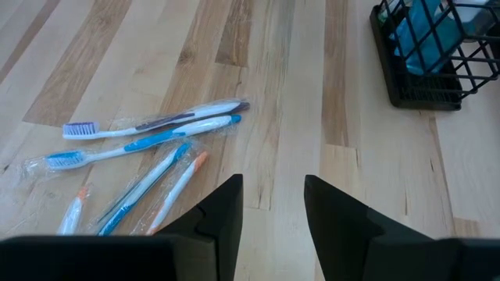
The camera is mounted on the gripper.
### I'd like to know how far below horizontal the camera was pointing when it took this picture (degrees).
65°

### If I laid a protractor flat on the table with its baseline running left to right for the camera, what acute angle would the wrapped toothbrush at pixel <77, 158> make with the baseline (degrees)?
19°

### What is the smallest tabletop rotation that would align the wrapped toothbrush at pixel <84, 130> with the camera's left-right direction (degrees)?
16°

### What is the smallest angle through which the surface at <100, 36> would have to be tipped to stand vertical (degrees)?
90°

